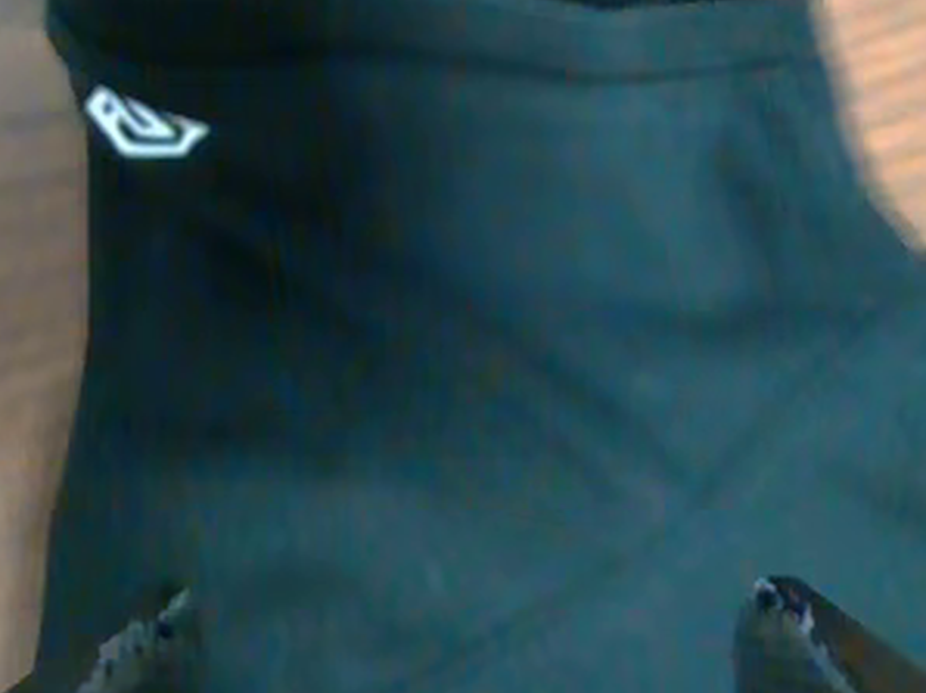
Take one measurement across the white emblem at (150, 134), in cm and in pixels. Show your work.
Actual span ≈ 2.0 cm
Edges: (85, 111), (189, 149)
Span in pixels = sqrt((189 - 85)^2 + (149 - 111)^2) = 111 px
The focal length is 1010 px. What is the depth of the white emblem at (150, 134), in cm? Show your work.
Distance from the camera = focal length * actual span / span in pixels = 1010 * 2.0 / 111 = 18.2 cm
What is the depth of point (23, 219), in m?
0.18
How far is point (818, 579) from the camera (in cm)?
19.0
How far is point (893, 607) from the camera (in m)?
0.19
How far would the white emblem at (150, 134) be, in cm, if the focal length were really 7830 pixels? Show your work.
Distance from the camera = focal length * actual span / span in pixels = 7830 * 2.0 / 111 = 141.1 cm
